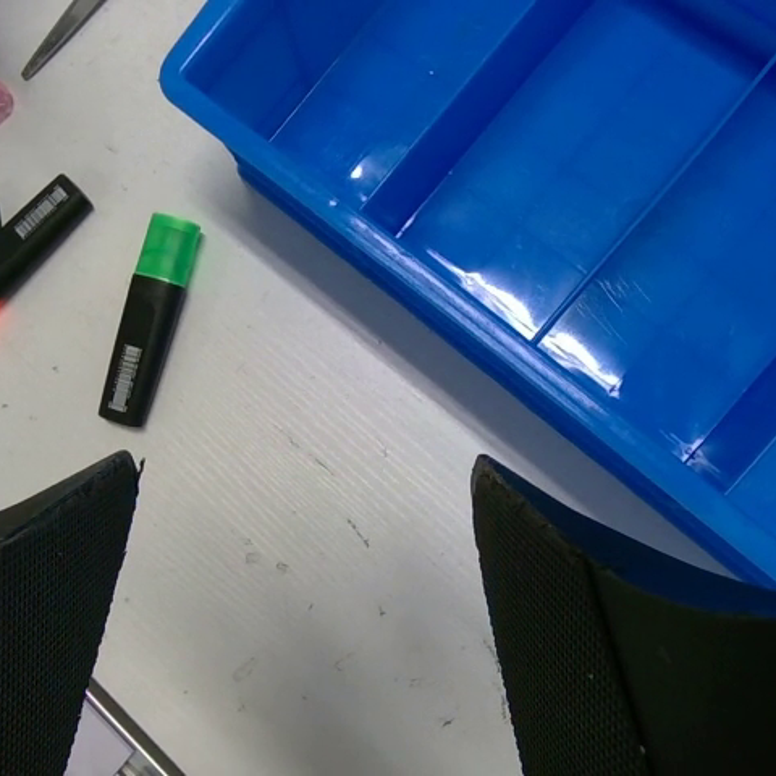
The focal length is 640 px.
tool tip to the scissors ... 0.323m
